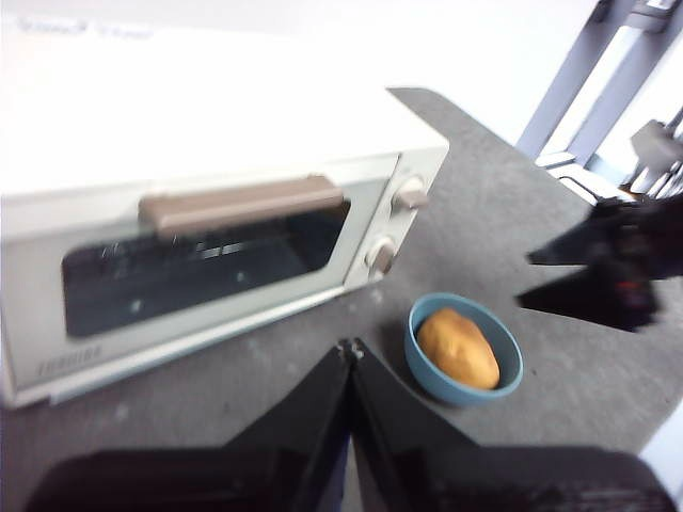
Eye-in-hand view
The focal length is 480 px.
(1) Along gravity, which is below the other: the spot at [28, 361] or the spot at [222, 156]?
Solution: The spot at [28, 361]
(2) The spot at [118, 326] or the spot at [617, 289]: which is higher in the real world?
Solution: The spot at [617, 289]
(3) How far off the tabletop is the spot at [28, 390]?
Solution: About 35 mm
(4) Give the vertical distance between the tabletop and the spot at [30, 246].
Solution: About 172 mm
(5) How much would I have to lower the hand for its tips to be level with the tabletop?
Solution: About 287 mm
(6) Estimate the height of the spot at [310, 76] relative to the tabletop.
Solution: About 214 mm
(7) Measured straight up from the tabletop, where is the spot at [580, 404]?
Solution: About 0 mm
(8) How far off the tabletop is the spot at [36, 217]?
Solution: About 193 mm
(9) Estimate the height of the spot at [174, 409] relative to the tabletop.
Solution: About 0 mm
